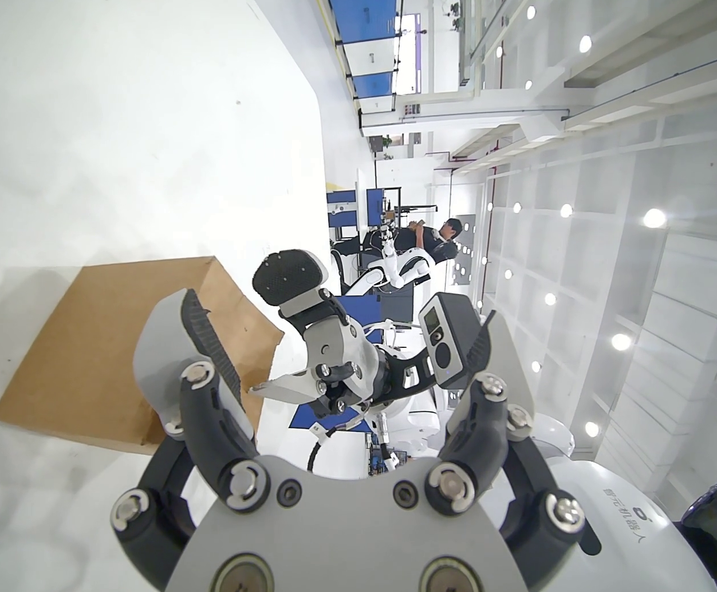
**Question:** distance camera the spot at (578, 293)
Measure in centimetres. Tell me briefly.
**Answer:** Looks like 441 centimeters.

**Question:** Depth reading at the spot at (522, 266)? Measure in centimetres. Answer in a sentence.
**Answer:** I'd say 577 centimeters.

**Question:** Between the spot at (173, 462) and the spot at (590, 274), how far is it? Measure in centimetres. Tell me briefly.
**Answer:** Looks like 553 centimeters.

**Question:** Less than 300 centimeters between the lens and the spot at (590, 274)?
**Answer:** No.

